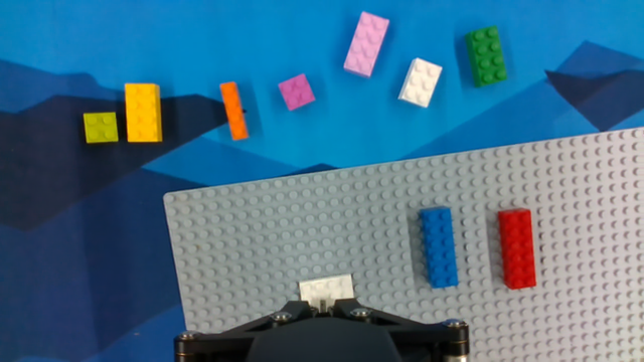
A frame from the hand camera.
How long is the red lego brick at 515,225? The overall length of the red lego brick at 515,225 works out to 1.9 inches.
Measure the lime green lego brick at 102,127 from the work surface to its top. As it sits, the lime green lego brick at 102,127 is 0.6 inches tall.
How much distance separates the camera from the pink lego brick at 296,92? The pink lego brick at 296,92 sits 10.3 inches from the camera.
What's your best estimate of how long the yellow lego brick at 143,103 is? The actual length of the yellow lego brick at 143,103 is close to 1.3 inches.
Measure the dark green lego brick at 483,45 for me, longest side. The real-world length of the dark green lego brick at 483,45 comes to approximately 1.2 inches.
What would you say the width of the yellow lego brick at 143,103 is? To grasp the yellow lego brick at 143,103, the gripper must open about 0.7 inches.
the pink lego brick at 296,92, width The pink lego brick at 296,92 has a width of 0.6 inches.
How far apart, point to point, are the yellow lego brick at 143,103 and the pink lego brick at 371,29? The direct distance between the yellow lego brick at 143,103 and the pink lego brick at 371,29 works out to 5.3 inches.
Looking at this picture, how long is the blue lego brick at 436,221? The longest side of the blue lego brick at 436,221 is approximately 1.9 inches.
